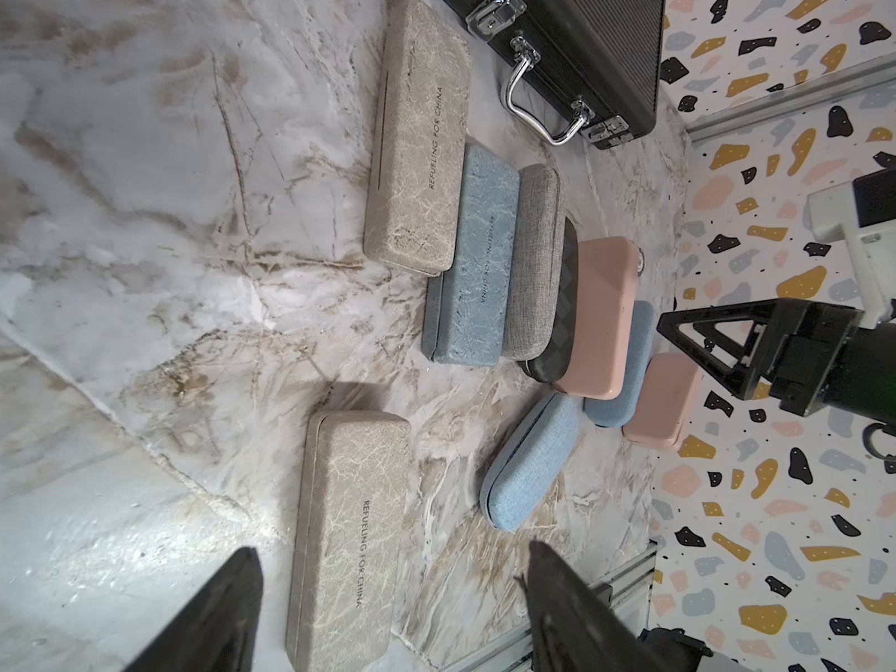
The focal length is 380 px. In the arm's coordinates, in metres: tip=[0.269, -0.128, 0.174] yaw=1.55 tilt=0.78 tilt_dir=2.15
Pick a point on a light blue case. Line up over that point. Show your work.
Light blue case: at (537, 449)
Spot straight below the gripper: (219, 427)
Offset right in the picture: about 0.276 m
Offset up in the picture: about -0.057 m
Picture right, in the arm's axes = (cos(yaw), sin(yaw)) = (cos(1.55), sin(1.55)) = (0.021, 1.000)
Picture up, in the arm's axes = (-sin(yaw), cos(yaw)) = (-1.000, 0.021)
Move = offset right * picture right + offset up * picture up = 0.276 * (0.021, 1.000) + (-0.057) * (-1.000, 0.021) = (0.063, 0.275) m
Goal = tip + move = (0.269, -0.128) + (0.063, 0.275) = (0.332, 0.147) m
Distance to move = sqrt(0.063^2 + 0.275^2) = 0.282 m
Lined up already (within 0.02 m)? 0.282 >= 0.02, so no
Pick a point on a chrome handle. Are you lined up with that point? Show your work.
Chrome handle: at (526, 57)
Spot straight below the gripper: (219, 427)
Offset right in the picture: about 0.249 m
Offset up in the picture: about 0.275 m
Picture right, in the arm's axes = (cos(yaw), sin(yaw)) = (cos(1.55), sin(1.55)) = (0.021, 1.000)
Picture up, in the arm's axes = (-sin(yaw), cos(yaw)) = (-1.000, 0.021)
Move = offset right * picture right + offset up * picture up = 0.249 * (0.021, 1.000) + 0.275 * (-1.000, 0.021) = (-0.270, 0.255) m
Goal = tip + move = (0.269, -0.128) + (-0.270, 0.255) = (-0.001, 0.127) m
Distance to move = sqrt((-0.270)^2 + 0.255^2) = 0.371 m
Lined up (within 0.02 m)? 0.371 >= 0.02, so no
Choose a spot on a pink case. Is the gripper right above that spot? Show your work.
Pink case: at (608, 257)
Spot straight below the gripper: (219, 427)
Offset right in the picture: about 0.374 m
Offset up in the picture: about 0.122 m
Picture right, in the arm's axes = (cos(yaw), sin(yaw)) = (cos(1.55), sin(1.55)) = (0.021, 1.000)
Picture up, in the arm's axes = (-sin(yaw), cos(yaw)) = (-1.000, 0.021)
Move = offset right * picture right + offset up * picture up = 0.374 * (0.021, 1.000) + 0.122 * (-1.000, 0.021) = (-0.114, 0.377) m
Goal = tip + move = (0.269, -0.128) + (-0.114, 0.377) = (0.155, 0.249) m
Distance to move = sqrt((-0.114)^2 + 0.377^2) = 0.394 m
Lined up (within 0.02 m)? 0.394 >= 0.02, so no
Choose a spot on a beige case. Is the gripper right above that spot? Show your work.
Beige case: at (421, 120)
Spot straight below the gripper: (219, 427)
Offset right in the picture: about 0.124 m
Offset up in the picture: about 0.187 m
Picture right, in the arm's axes = (cos(yaw), sin(yaw)) = (cos(1.55), sin(1.55)) = (0.021, 1.000)
Picture up, in the arm's axes = (-sin(yaw), cos(yaw)) = (-1.000, 0.021)
Move = offset right * picture right + offset up * picture up = 0.124 * (0.021, 1.000) + 0.187 * (-1.000, 0.021) = (-0.184, 0.128) m
Goal = tip + move = (0.269, -0.128) + (-0.184, 0.128) = (0.085, 0.000) m
Distance to move = sqrt((-0.184)^2 + 0.128^2) = 0.224 m
Lined up (within 0.02 m)? 0.224 >= 0.02, so no
